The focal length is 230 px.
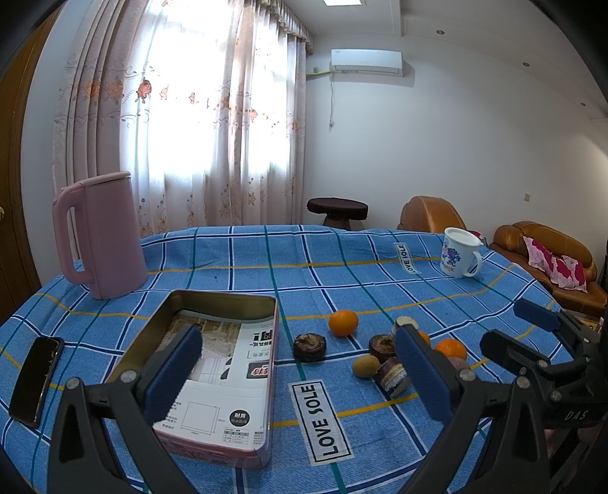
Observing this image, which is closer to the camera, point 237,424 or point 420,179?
point 237,424

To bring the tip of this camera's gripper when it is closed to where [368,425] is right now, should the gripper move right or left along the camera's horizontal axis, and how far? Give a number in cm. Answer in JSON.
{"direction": "right", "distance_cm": 6.6}

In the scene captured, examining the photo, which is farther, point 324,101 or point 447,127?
point 324,101

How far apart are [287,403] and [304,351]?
6.5 cm

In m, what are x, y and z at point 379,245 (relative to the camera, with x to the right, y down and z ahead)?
(0.188, -0.034, 0.505)

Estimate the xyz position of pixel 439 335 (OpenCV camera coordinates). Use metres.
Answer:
(0.207, 0.109, 0.279)

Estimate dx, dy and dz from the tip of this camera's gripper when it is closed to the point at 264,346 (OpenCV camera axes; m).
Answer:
(-0.038, 0.068, 0.131)

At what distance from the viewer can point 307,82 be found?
7.080 feet

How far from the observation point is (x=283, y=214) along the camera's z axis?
226.9cm

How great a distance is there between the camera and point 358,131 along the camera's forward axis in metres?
2.24

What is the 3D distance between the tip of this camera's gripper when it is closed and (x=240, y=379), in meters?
0.14

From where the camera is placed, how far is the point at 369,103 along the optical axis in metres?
2.06

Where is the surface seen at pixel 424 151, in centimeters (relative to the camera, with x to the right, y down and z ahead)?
(138.6, -118.2, 205.4)

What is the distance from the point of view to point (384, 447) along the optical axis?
0.14 meters

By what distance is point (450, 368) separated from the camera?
0.218 feet

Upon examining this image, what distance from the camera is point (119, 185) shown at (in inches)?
11.43

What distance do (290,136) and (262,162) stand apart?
552mm

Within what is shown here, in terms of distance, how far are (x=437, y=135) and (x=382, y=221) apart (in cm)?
120.8

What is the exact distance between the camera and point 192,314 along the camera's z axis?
29.9cm

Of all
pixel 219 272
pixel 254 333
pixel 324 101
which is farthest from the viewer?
pixel 324 101

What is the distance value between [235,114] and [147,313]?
148.2 cm

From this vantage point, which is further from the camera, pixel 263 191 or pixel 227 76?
pixel 263 191

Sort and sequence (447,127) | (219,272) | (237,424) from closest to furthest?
(237,424)
(219,272)
(447,127)

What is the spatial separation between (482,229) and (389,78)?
203.1 cm

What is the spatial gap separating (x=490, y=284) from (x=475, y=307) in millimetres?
132

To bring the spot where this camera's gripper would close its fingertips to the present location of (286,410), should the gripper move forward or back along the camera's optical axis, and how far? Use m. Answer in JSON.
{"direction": "forward", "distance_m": 0.055}

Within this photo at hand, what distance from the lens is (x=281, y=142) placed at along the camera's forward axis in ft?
6.64
